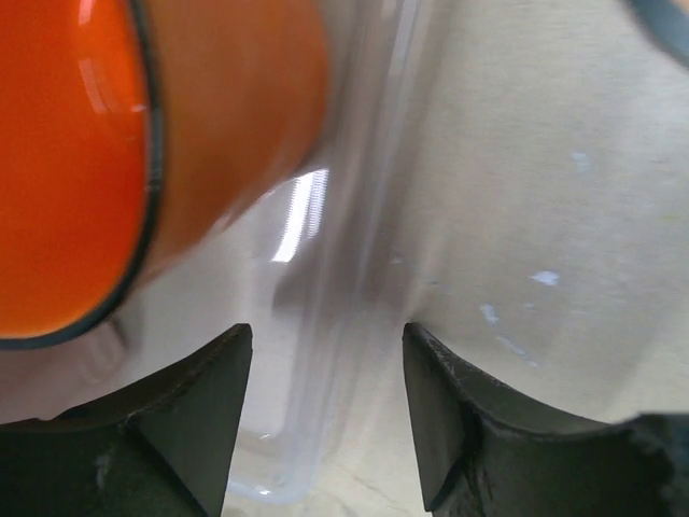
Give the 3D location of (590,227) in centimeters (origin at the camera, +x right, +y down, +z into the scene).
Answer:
(7.2, -1.0, 12.4)

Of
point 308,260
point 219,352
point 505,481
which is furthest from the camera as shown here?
point 308,260

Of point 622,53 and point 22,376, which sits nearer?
point 622,53

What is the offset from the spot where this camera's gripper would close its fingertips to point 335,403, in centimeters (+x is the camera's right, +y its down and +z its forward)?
(0.2, 3.4, 2.6)

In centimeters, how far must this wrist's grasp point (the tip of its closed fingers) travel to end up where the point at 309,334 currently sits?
1.7

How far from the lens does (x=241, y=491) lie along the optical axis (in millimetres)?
213

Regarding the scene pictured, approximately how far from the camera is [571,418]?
0.070m

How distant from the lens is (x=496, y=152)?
4.78 inches

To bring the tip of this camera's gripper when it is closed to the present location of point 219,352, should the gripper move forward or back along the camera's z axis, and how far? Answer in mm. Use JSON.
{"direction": "back", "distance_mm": 38}

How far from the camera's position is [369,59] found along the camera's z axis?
11.9 cm

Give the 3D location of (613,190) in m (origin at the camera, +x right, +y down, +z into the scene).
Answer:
(0.075, -0.021, 0.118)

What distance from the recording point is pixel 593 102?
0.111 metres

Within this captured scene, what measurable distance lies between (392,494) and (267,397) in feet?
0.238

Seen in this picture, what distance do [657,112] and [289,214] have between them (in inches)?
4.33

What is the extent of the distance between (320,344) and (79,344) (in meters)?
0.120

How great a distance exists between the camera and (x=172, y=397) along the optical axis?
8.1 centimetres

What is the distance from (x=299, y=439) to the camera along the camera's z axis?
0.188 m

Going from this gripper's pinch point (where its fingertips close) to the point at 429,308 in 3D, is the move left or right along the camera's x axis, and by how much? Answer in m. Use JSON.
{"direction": "right", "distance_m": 0.036}

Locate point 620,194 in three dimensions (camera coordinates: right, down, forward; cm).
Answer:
(7.7, -1.9, 11.8)

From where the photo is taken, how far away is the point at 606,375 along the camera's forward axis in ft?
0.465

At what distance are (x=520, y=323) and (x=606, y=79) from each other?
0.252 ft

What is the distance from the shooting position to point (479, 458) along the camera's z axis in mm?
66

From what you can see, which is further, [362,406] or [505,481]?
[362,406]

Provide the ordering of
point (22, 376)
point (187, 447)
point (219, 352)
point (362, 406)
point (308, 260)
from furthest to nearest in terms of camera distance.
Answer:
point (22, 376) → point (362, 406) → point (308, 260) → point (219, 352) → point (187, 447)

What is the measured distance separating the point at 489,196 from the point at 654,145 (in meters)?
0.044

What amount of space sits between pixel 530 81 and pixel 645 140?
1.38 inches

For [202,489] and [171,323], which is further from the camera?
[171,323]
